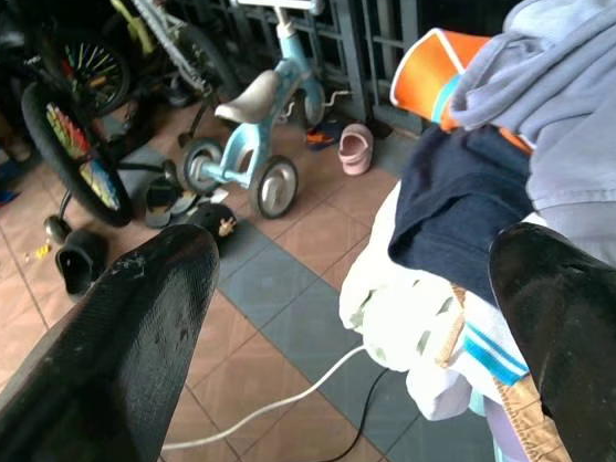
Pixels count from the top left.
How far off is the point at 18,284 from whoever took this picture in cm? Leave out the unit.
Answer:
136
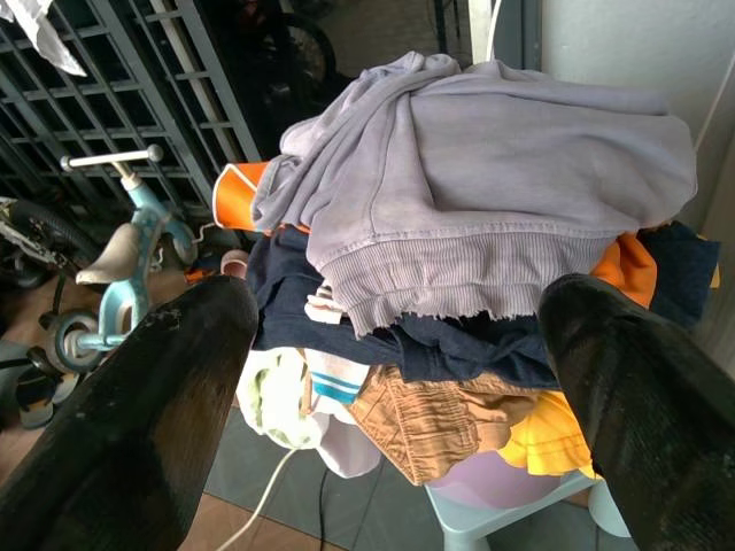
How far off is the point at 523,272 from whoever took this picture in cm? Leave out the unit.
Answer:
26
